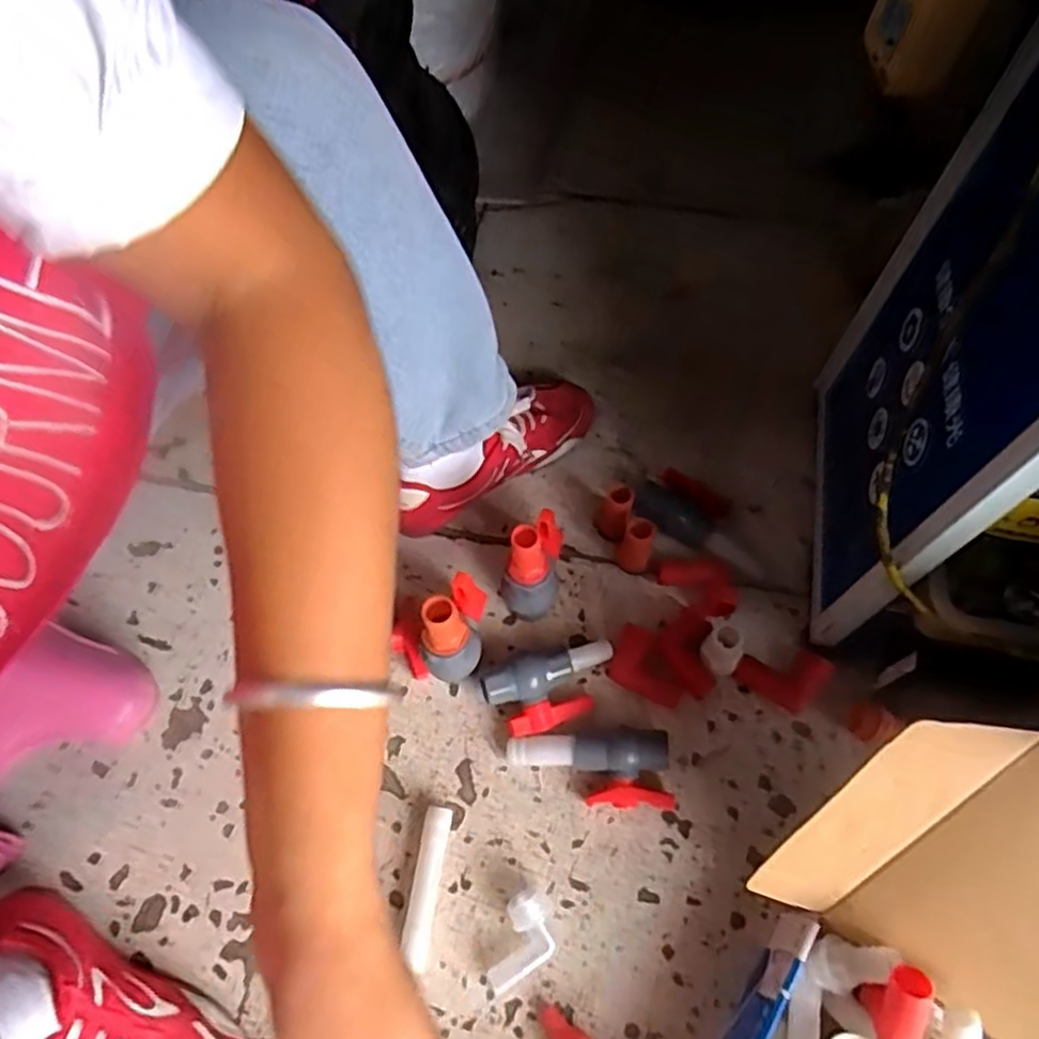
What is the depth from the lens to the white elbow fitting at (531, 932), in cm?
57.8
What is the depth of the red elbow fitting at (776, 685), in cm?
66.6
